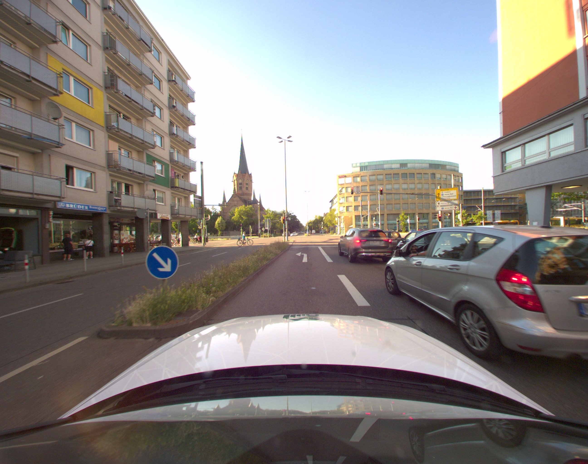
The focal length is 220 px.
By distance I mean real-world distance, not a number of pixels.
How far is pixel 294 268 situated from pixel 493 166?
756 inches

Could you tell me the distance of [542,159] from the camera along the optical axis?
1421 centimetres

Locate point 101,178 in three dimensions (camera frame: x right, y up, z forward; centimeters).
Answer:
(-1360, 355, 1526)

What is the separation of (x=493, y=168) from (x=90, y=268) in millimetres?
27549

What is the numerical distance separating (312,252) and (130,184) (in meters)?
16.2

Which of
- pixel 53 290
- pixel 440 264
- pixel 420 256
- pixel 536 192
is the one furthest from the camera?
pixel 536 192

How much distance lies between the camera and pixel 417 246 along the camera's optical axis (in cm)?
466

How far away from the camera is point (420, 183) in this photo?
77.6 meters

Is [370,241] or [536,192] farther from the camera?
[536,192]

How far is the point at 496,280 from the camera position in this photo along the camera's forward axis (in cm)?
248

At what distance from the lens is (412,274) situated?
4101mm

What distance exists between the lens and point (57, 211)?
1362 centimetres

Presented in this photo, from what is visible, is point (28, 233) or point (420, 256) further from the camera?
point (28, 233)

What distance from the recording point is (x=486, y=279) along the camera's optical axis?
255 centimetres

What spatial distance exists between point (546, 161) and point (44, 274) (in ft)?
89.9

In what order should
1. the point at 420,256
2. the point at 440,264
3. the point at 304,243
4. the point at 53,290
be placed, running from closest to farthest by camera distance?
the point at 440,264 < the point at 420,256 < the point at 53,290 < the point at 304,243

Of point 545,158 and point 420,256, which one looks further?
point 545,158

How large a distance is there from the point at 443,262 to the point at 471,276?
531 millimetres

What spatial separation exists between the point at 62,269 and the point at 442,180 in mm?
95650

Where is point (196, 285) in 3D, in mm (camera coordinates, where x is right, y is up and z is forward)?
(-2245, -1198, 4855)

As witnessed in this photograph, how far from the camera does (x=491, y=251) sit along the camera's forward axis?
102 inches

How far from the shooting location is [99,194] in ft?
49.5

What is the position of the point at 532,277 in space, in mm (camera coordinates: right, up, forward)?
(2379, -466, 2236)
